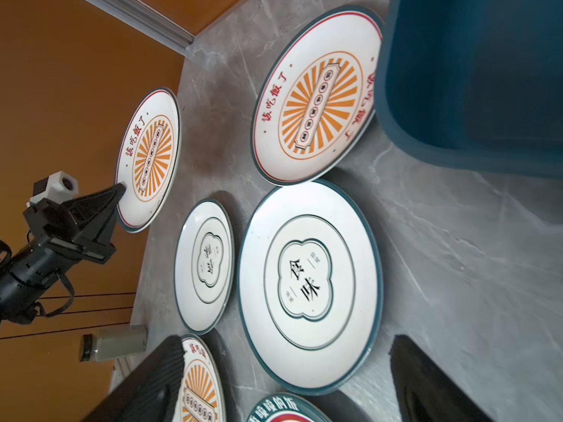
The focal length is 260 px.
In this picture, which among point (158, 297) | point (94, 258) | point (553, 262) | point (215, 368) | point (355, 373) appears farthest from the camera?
point (158, 297)

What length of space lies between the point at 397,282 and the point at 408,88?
0.418 ft

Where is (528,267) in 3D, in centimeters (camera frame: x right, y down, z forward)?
(14.0, 3.0, 14.6)

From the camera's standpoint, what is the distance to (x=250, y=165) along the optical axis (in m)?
0.363

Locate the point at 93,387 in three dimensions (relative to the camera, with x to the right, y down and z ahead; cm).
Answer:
(-45.2, 39.7, 65.1)

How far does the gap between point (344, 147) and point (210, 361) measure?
0.303 metres

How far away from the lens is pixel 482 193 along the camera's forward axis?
0.539ft

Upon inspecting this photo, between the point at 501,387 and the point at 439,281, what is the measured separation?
0.192ft

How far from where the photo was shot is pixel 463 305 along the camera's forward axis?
0.166m

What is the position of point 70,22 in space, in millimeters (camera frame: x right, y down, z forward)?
(-432, -361, 523)

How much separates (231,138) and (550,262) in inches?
14.79

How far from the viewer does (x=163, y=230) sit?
0.568m

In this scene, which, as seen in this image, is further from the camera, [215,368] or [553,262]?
[215,368]

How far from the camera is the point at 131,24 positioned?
1.925ft

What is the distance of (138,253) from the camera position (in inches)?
26.28

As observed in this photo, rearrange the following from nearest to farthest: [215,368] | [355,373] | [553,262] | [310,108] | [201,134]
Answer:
[553,262], [355,373], [310,108], [215,368], [201,134]

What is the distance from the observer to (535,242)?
14.5cm

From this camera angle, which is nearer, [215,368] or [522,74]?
[522,74]

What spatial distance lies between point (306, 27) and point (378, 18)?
10.3 centimetres

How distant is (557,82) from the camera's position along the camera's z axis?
5.45 inches

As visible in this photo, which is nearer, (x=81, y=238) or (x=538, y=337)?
(x=538, y=337)

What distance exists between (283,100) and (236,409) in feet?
1.141

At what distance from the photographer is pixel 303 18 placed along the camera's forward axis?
323mm
